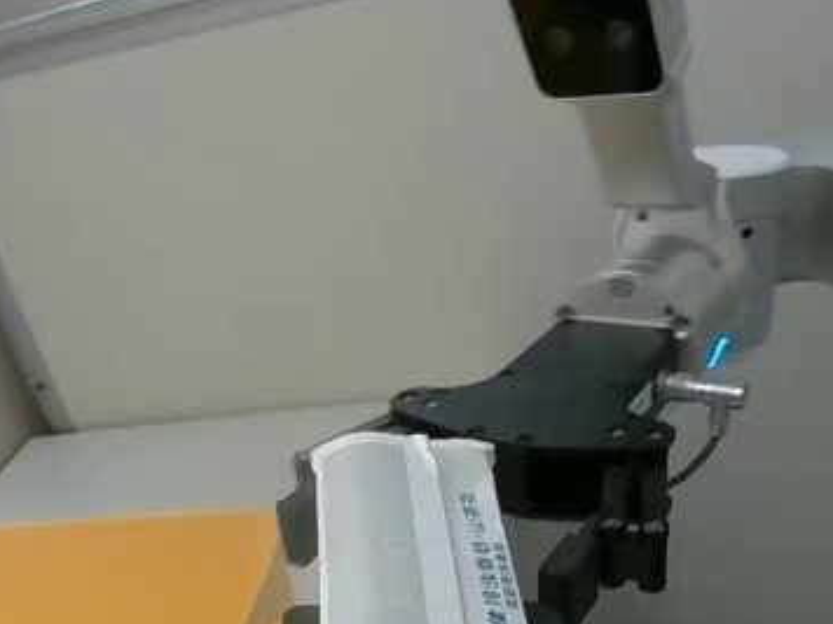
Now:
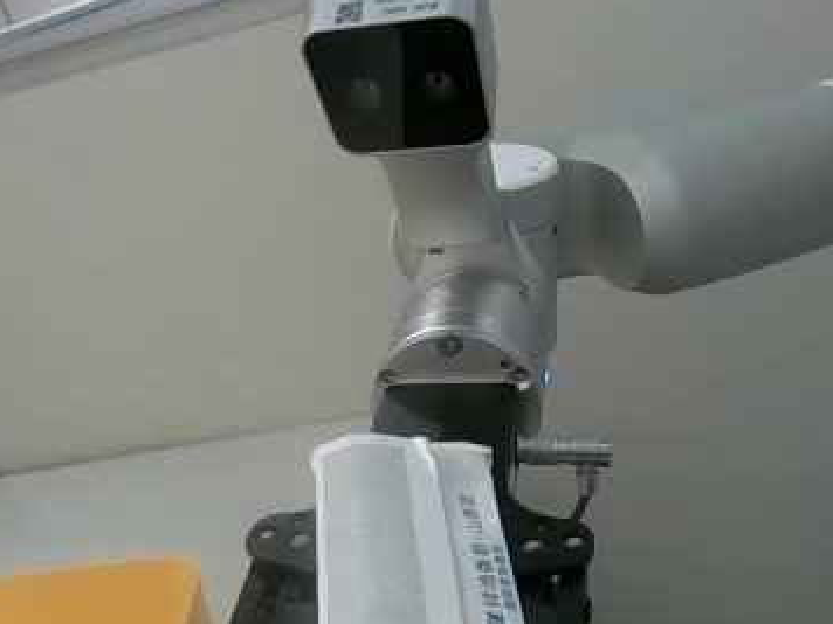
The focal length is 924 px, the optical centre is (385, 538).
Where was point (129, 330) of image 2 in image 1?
[216, 293]
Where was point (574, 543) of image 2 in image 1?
moved
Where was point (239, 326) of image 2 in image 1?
[324, 295]
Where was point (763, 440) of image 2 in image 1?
out of view
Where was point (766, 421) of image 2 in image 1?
out of view
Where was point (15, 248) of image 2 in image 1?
[110, 206]
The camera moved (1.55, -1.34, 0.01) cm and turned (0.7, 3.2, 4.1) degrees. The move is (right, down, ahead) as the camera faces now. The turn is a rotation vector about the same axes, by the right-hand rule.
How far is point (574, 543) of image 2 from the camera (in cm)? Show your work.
Same point in image 1: it moved, so can't triangulate
Depth ~ 23.0 cm
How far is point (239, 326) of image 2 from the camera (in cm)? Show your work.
Same point in image 1: (324, 295)
Lens distortion: small
Without the rotation = (324, 295) rotated by (-0.7, -3.2, -4.1) degrees = (255, 312)
Disparity in x = 255 - 239 = 16 px
Pixels from centre = 255 - 385 = -130 px
Depth = (focal length * move right - pixels from centre * move ahead) / disparity = (924 * 1.55 - (-130) * 0.01) / 16 = (1432.2 - (-1.3)) / 16 = 1433.5 / 16 = 89.6 cm
